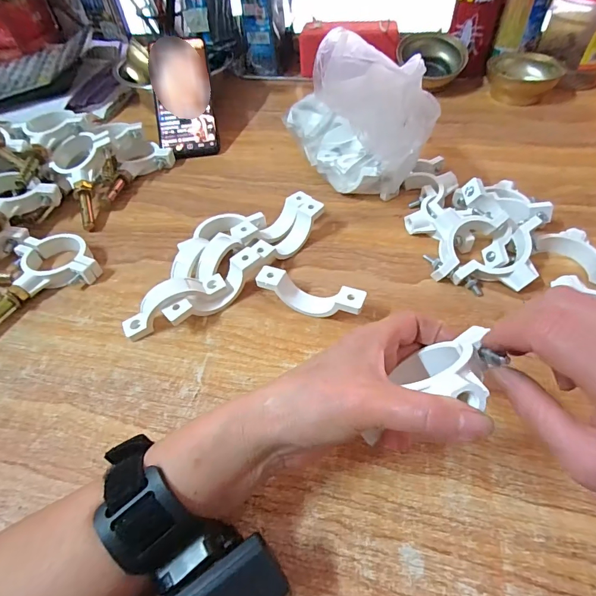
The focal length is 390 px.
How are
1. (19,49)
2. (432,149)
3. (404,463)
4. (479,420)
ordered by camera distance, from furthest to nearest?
(19,49) > (432,149) > (404,463) > (479,420)

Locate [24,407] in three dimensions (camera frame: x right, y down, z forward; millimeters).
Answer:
(-201, 80, 290)

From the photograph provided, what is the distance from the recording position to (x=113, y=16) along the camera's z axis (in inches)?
27.21

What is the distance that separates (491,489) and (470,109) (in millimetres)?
513

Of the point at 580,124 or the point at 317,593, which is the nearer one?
the point at 317,593

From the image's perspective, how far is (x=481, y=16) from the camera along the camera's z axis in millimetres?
556

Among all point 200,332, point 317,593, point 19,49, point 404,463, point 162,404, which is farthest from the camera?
point 19,49

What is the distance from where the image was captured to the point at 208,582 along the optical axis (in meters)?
0.182

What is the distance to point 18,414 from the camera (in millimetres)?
286

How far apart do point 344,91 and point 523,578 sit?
35.7 centimetres

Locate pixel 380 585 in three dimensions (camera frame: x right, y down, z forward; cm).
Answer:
(4.4, 15.4, 21.0)

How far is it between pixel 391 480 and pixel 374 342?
0.315ft

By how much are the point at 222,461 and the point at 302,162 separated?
1.272ft

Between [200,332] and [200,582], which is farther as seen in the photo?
[200,332]

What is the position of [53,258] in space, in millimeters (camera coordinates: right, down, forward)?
(-248, -40, 399)

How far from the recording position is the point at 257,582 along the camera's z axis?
0.185m

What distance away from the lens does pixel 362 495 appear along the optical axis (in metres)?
0.239

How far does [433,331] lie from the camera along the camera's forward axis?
23.2cm

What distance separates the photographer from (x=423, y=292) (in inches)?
13.36

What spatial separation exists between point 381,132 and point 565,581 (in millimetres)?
349

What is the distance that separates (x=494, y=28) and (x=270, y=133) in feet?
1.189

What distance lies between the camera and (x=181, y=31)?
644 mm
